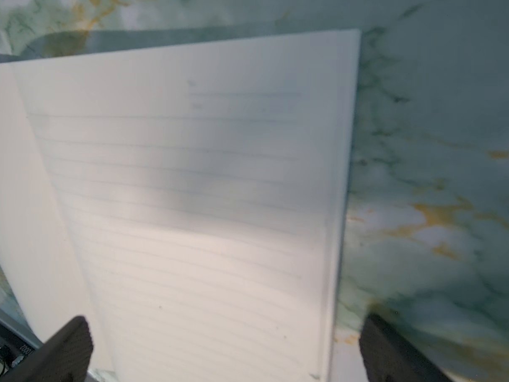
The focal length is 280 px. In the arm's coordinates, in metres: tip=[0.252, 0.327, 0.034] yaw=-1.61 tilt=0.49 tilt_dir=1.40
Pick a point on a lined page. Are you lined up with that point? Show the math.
Lined page: at (192, 208)
Where the gripper would land: (242, 286)
Gap right in the picture ~ -0.022 m
Gap up in the picture ~ 0.029 m
Picture right, in the arm's axes = (cos(yaw), sin(yaw)) = (cos(-1.61), sin(-1.61)) = (-0.039, -0.999)
Picture up, in the arm's axes = (-sin(yaw), cos(yaw)) = (0.999, -0.039)
Move = gap right * picture right + gap up * picture up = -0.022 * (-0.039, -0.999) + 0.029 * (0.999, -0.039) = (0.030, 0.021) m
Goal = tip + move = (0.252, 0.327) + (0.030, 0.021) = (0.282, 0.348) m
Distance to move = sqrt(0.030**2 + 0.021**2) = 0.037 m
Lined up (within 0.02 m)? 0.037 >= 0.02, so no
